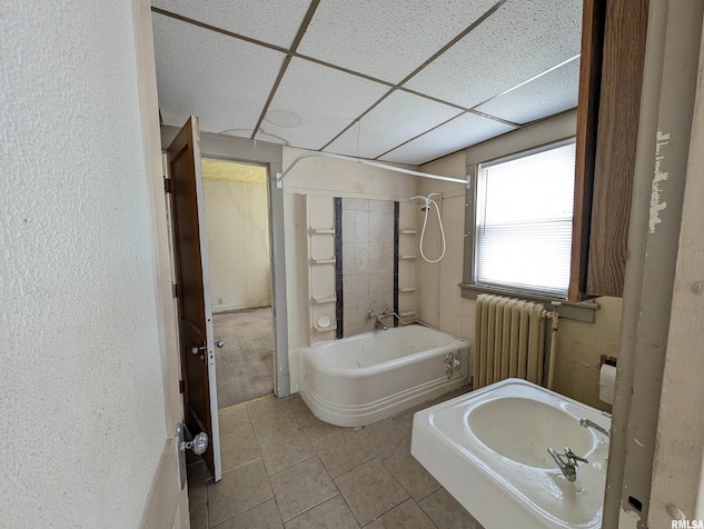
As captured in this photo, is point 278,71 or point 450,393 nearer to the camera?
point 278,71

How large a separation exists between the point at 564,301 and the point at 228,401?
283cm

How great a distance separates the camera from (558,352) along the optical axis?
1.96m

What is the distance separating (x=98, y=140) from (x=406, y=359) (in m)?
2.29

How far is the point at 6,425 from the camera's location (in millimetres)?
225

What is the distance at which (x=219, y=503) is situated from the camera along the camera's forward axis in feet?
4.91

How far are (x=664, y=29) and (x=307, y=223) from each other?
7.52ft

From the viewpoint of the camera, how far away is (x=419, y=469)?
1.71 metres

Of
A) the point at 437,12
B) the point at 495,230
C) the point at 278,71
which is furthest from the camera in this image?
the point at 495,230

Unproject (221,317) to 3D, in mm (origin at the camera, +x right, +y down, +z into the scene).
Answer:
(-2387, 968, 4967)

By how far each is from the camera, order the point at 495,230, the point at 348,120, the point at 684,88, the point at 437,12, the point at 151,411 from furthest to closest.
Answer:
the point at 495,230 → the point at 348,120 → the point at 437,12 → the point at 151,411 → the point at 684,88

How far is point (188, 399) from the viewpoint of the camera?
203 centimetres

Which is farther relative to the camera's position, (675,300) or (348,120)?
(348,120)

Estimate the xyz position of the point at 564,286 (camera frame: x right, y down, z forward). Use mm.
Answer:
(1497, 153, 1916)

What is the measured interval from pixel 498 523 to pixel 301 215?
91.0 inches

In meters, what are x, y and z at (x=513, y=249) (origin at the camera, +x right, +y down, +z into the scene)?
(1.32, -0.12, 2.23)

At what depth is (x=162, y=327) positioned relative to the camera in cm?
74

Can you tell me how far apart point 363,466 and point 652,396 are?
179 centimetres

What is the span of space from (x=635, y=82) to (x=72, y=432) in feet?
2.99

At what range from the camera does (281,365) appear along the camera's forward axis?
2.48 m

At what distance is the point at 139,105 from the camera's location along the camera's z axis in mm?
632

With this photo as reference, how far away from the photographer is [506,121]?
1.94 m

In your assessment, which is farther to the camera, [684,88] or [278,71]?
[278,71]
